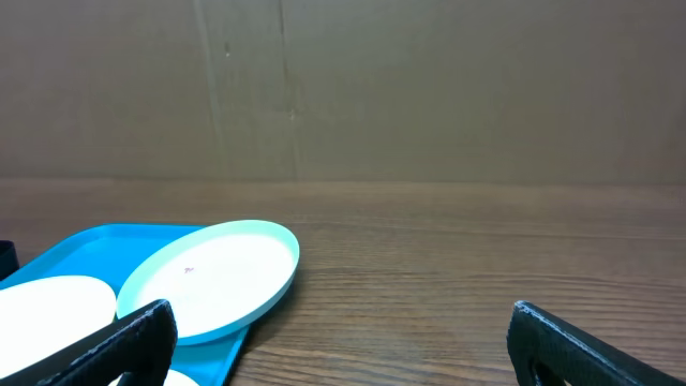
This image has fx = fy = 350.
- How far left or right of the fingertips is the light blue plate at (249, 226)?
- It's 11.6 centimeters to the left.
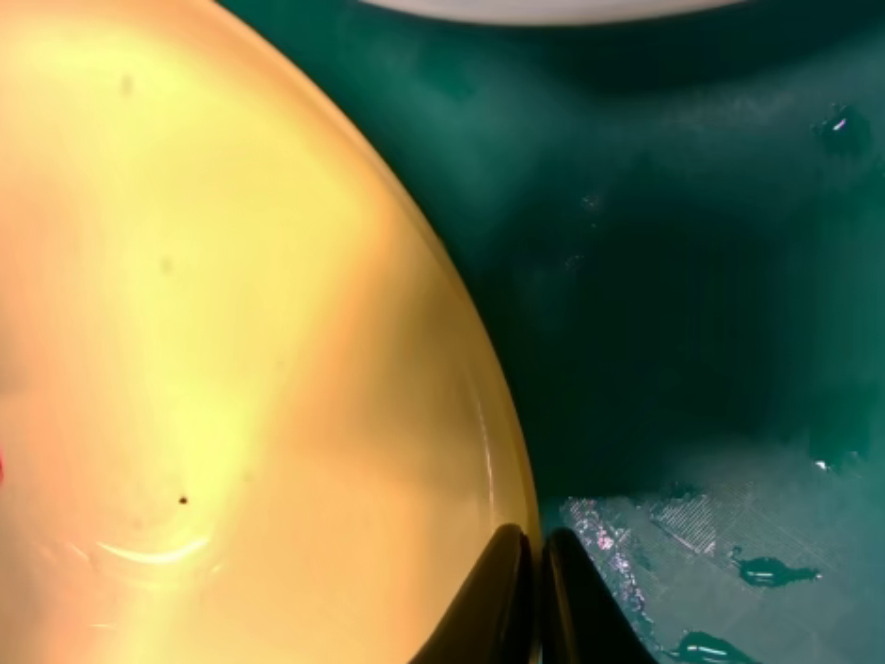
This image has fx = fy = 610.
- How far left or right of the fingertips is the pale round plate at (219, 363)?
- It's 5.9 centimeters to the left.
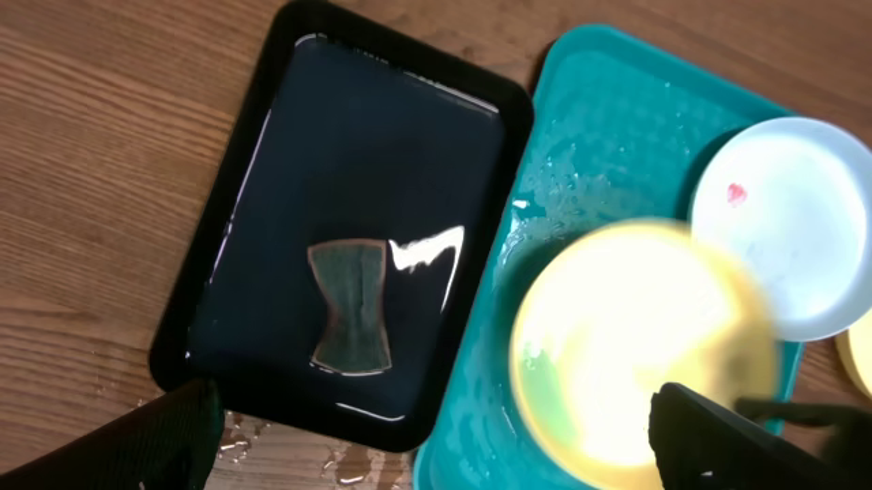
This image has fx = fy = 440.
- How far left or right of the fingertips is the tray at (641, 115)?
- It's 17.1 centimeters to the right.
